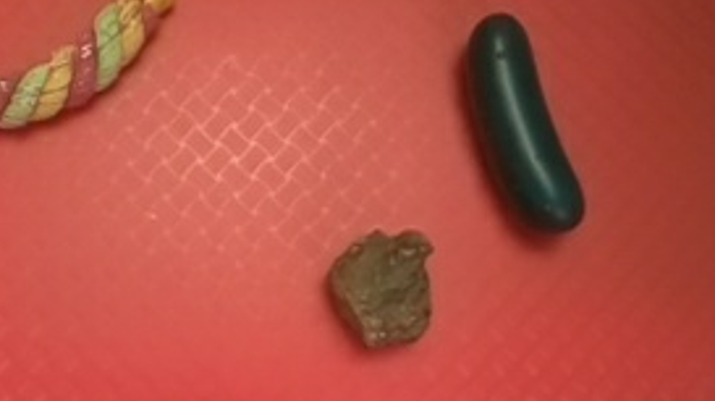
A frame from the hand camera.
Q1. Planning a pinch grasp: is the rock narrower than the 7 cm finger gap? True or false?
A1. True.

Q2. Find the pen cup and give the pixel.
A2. I don't see a pen cup.

